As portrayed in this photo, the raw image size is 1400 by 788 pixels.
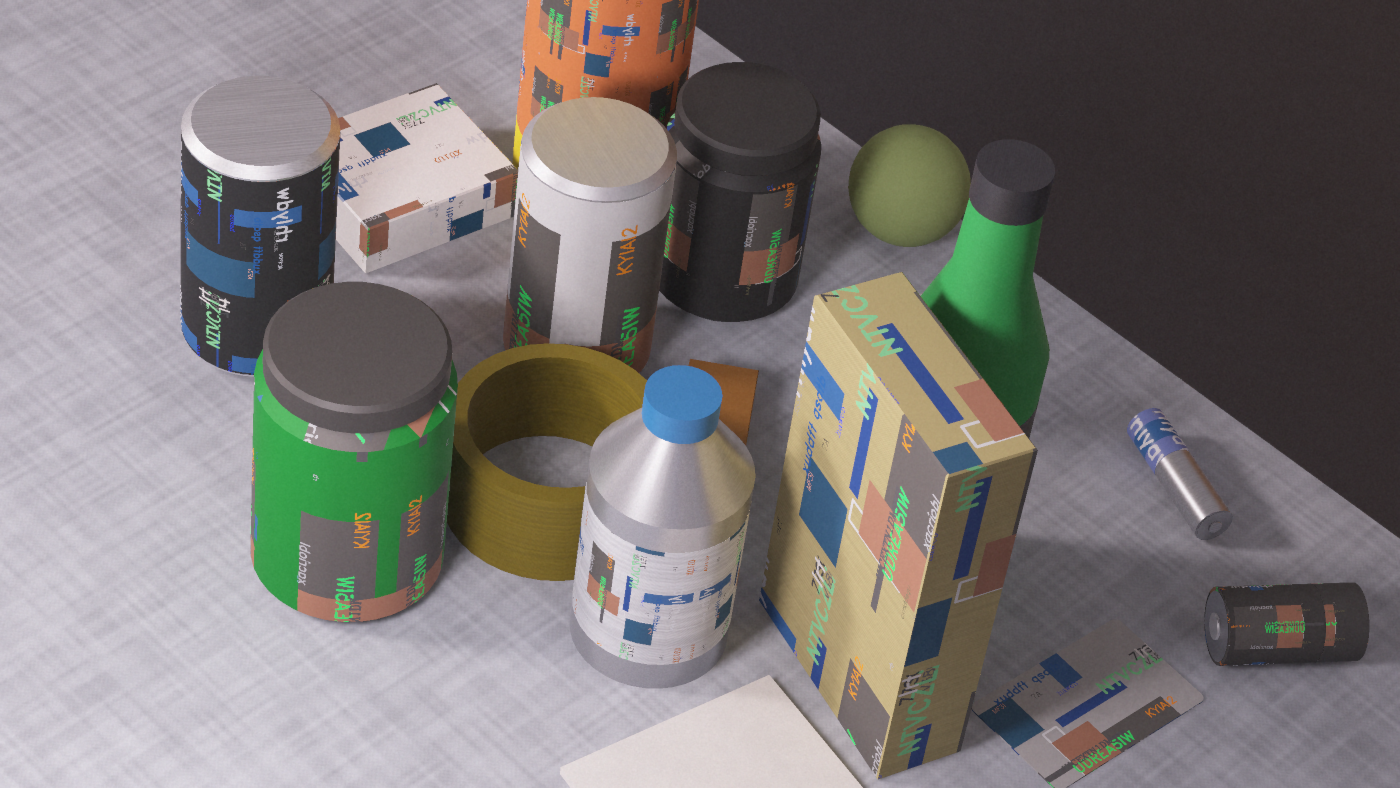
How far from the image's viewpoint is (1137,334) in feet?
8.139

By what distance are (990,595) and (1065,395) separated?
0.799ft

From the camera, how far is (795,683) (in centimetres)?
138.2

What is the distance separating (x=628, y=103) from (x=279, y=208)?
157 millimetres

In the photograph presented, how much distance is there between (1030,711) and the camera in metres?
1.384

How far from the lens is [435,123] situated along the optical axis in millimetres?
1562

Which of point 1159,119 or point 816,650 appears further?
point 1159,119

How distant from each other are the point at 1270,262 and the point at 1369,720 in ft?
3.891

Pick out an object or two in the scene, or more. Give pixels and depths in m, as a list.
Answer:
- ball [909, 185]: 1.538 m
- battery [1286, 623]: 1.395 m

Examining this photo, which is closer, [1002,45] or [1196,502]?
[1196,502]

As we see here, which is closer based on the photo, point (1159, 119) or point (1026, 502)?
point (1026, 502)

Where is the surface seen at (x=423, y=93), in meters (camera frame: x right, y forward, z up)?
(-0.129, 1.577, 0.140)

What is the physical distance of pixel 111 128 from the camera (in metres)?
1.577

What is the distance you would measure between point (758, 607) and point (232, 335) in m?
0.256

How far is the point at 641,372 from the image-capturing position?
4.923ft

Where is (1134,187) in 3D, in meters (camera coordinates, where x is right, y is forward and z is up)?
(0.334, 2.599, 0.159)

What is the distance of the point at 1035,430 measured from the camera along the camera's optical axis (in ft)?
4.927

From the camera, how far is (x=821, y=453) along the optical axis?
1.319 metres
